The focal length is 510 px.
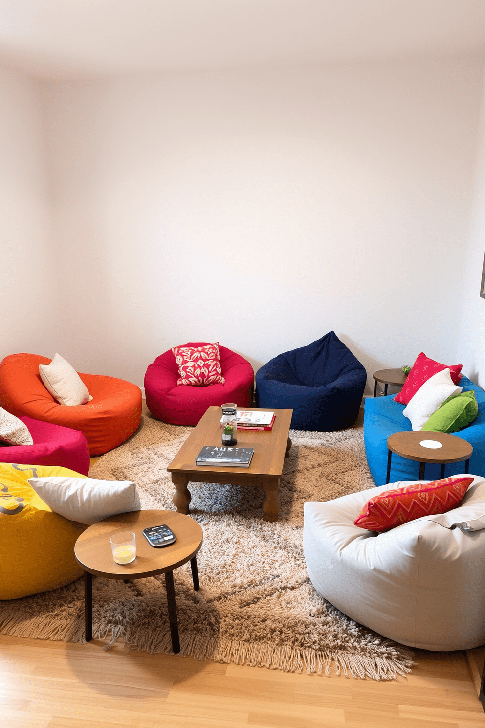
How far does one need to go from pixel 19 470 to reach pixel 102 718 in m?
1.43

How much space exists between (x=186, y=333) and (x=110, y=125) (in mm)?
2116

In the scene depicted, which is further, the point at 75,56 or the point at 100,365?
the point at 100,365

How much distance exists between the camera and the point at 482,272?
12.7ft

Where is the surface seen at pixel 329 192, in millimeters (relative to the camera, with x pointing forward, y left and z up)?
(4695, -799, 1578)

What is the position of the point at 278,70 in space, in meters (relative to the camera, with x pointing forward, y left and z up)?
(4.52, -0.32, 2.59)

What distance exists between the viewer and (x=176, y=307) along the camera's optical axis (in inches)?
204

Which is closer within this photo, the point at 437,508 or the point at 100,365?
the point at 437,508

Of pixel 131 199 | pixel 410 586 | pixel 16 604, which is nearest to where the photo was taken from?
pixel 410 586

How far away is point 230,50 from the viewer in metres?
4.08

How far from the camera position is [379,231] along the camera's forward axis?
15.4ft

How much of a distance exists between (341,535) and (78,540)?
1.11 m

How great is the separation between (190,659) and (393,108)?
4.43m

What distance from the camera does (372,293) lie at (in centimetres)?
481

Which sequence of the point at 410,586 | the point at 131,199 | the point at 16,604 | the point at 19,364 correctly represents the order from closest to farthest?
the point at 410,586 → the point at 16,604 → the point at 19,364 → the point at 131,199

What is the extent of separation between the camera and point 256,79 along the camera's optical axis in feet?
15.0

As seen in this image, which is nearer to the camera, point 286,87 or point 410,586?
point 410,586

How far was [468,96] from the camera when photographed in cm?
430

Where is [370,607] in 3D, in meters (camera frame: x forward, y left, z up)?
(2.06, -0.52, -0.98)

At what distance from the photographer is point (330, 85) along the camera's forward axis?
4480 millimetres

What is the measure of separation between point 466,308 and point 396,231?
930mm

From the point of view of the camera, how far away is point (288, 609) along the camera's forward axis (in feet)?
7.43

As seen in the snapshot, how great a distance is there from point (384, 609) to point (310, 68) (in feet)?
14.2
